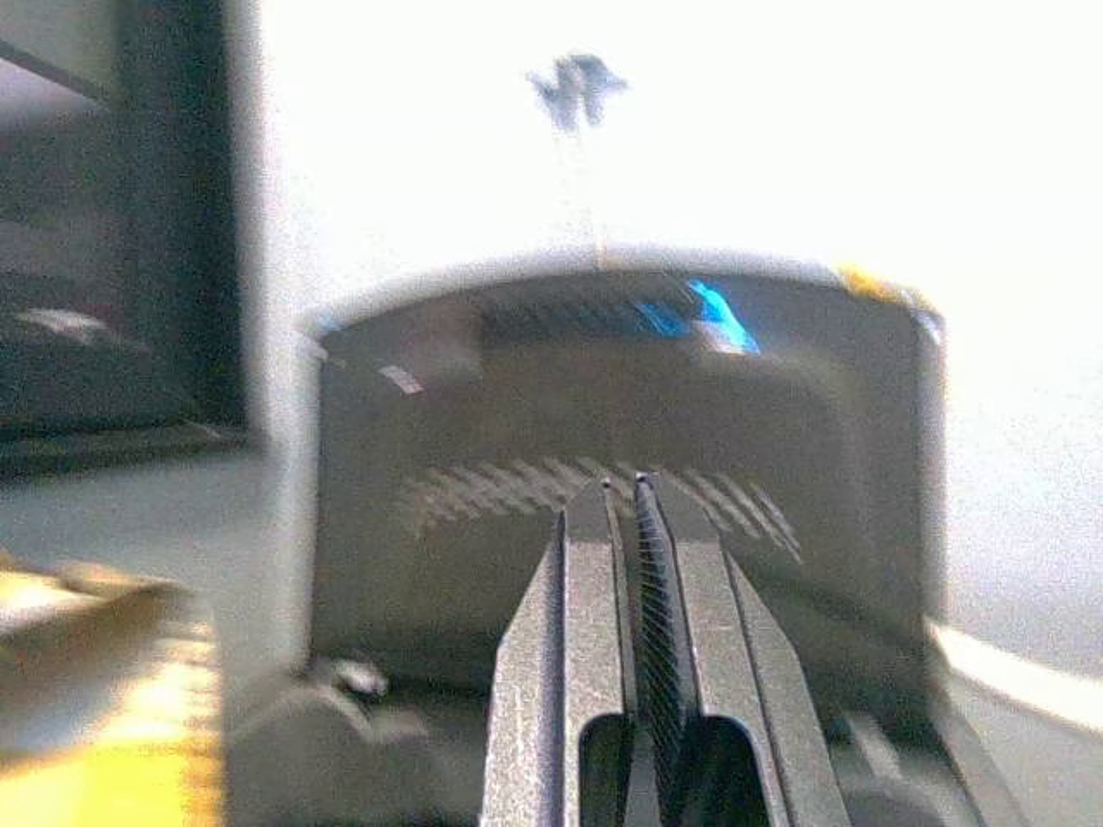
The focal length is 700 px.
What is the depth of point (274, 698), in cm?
45.1
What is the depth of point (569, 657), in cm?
7.2
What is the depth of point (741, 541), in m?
0.432
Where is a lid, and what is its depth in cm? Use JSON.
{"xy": [836, 495], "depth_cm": 41.2}
